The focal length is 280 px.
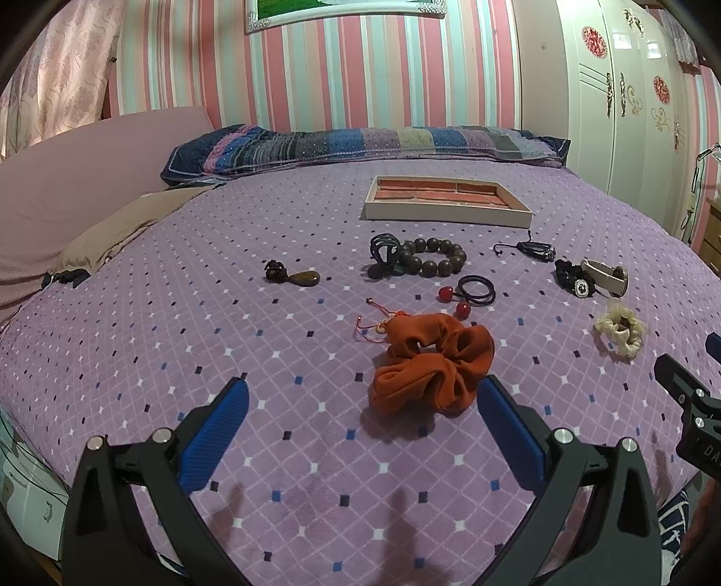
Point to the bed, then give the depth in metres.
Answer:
[180,343], 0.259 metres

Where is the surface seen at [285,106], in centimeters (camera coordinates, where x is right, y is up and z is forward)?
(-52.1, 130.5, 153.7)

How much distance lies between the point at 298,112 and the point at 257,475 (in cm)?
200.6

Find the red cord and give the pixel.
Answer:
(381, 328)

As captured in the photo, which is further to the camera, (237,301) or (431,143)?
(431,143)

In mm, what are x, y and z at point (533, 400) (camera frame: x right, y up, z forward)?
(140, -85, 183)

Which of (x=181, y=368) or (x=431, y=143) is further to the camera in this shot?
(x=431, y=143)

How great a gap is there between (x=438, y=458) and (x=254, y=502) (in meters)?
0.134

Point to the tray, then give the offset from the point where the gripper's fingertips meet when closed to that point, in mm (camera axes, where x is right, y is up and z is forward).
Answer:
(446,212), offset (158, 189, 351)

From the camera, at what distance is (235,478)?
157 millimetres

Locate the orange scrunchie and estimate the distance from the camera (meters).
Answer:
(433, 368), 0.162 meters

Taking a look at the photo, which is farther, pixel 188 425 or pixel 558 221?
pixel 558 221

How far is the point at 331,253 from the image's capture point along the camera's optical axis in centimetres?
40.6

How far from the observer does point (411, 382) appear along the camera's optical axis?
16.4cm

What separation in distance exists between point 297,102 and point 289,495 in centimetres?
203.9

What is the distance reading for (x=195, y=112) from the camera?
1.371m

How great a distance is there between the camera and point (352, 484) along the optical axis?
156 mm

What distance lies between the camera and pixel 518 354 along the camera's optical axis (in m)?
0.219

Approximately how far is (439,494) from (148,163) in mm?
1660

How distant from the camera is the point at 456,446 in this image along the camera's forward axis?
0.169 m

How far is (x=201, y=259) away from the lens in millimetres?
431
